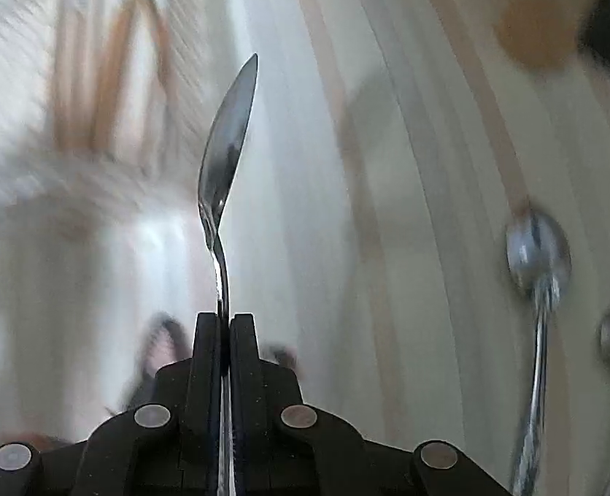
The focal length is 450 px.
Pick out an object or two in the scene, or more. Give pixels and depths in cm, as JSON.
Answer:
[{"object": "tray", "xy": [52, 123], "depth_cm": 29.1}, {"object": "cat-print mat", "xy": [169, 342], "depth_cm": 23.9}]

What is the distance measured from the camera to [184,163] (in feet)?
0.857

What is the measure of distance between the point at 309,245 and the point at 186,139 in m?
0.103

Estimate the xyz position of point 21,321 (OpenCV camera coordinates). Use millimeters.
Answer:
(-191, 55, 263)

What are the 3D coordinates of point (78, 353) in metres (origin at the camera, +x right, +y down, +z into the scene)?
(-0.137, 0.068, 0.249)

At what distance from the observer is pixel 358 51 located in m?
0.253

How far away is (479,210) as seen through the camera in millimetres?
223

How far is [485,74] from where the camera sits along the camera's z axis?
236 mm

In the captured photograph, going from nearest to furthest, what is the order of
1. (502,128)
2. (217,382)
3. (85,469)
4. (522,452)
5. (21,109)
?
(85,469) → (217,382) → (522,452) → (502,128) → (21,109)

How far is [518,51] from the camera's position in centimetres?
23.4

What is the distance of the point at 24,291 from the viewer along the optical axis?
267 millimetres

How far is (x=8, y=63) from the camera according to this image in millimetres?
322

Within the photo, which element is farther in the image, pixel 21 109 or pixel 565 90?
pixel 21 109

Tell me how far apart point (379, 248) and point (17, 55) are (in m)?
0.354

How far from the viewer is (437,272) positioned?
0.222 meters

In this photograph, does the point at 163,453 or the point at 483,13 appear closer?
the point at 163,453

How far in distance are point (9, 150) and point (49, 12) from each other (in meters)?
0.143

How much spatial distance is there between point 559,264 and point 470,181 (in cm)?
6.5
